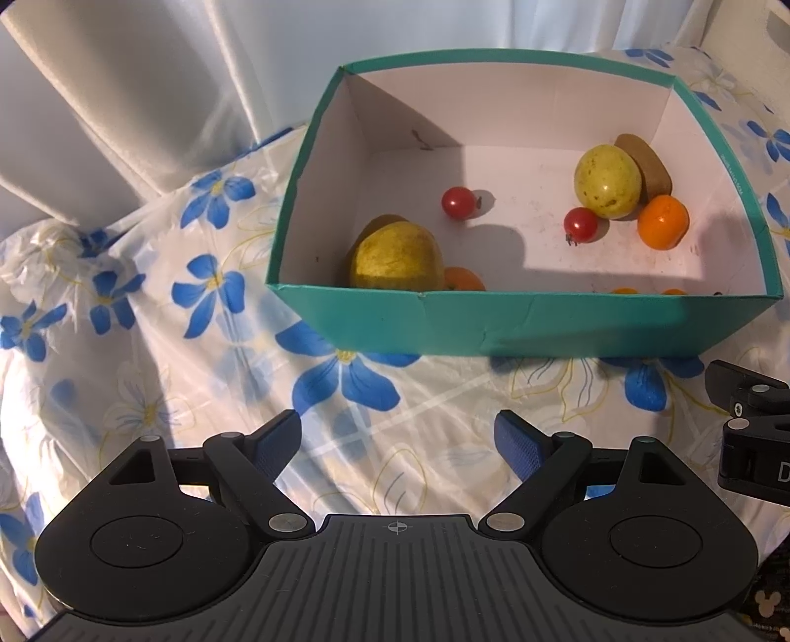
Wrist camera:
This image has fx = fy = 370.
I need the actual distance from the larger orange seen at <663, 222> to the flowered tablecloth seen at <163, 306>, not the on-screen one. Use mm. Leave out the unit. 457
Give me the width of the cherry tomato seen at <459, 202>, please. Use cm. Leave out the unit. 2.7
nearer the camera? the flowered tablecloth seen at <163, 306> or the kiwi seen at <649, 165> kiwi
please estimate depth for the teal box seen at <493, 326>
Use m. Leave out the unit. 0.184
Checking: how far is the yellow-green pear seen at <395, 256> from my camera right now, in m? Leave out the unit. 0.197
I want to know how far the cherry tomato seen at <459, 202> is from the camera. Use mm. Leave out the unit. 272
